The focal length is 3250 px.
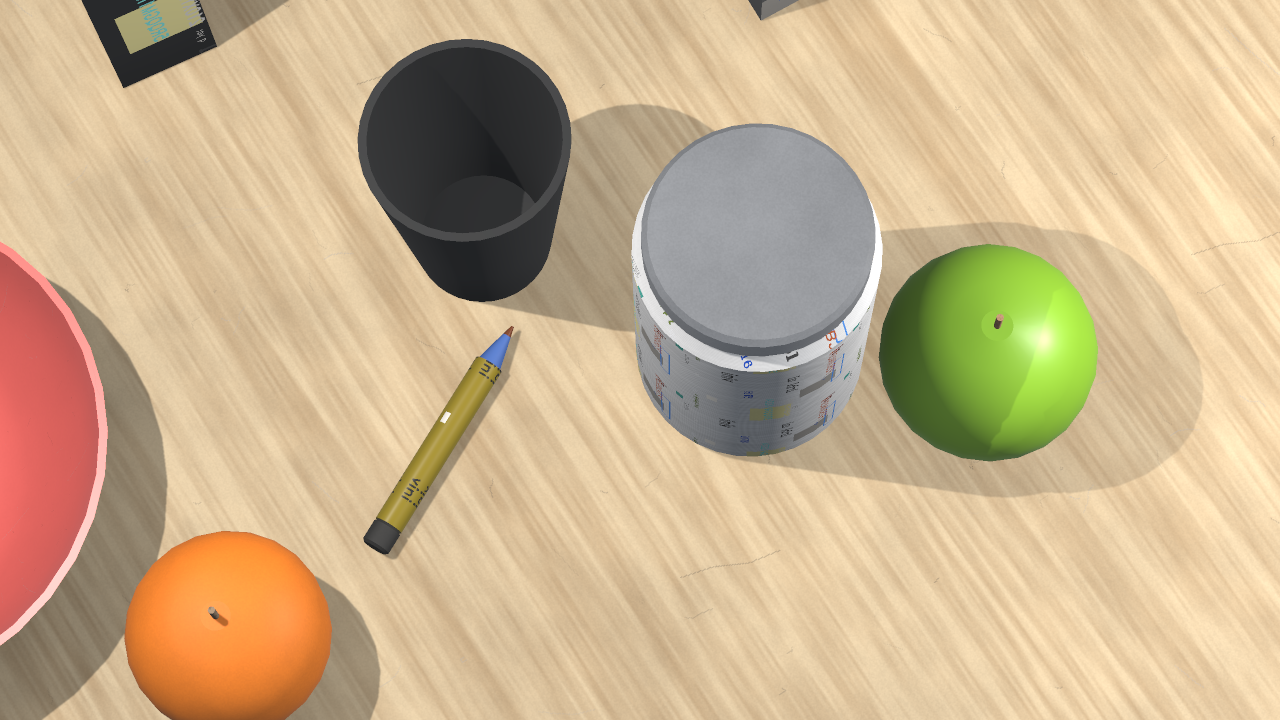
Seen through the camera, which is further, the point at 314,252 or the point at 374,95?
the point at 314,252

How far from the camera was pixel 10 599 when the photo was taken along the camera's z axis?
114.9cm

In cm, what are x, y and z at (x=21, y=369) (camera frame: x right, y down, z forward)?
(-22.4, 0.3, 117.9)

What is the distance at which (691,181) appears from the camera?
1061 mm

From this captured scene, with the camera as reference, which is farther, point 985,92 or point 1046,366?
point 985,92

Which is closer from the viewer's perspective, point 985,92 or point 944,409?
point 944,409

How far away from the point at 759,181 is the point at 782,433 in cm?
12.4

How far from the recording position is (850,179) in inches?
41.77

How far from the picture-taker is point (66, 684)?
1.166 meters

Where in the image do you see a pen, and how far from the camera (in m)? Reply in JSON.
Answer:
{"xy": [437, 447], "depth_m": 1.176}

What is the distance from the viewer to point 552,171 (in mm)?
1150

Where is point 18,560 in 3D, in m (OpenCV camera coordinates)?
(-0.222, 0.072, 1.162)

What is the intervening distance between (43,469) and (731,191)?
0.937 feet

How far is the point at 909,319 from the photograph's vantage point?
113.6 cm

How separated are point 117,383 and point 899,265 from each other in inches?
11.47

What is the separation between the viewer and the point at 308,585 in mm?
1126

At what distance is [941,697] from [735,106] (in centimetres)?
23.5

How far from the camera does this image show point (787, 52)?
122.6cm
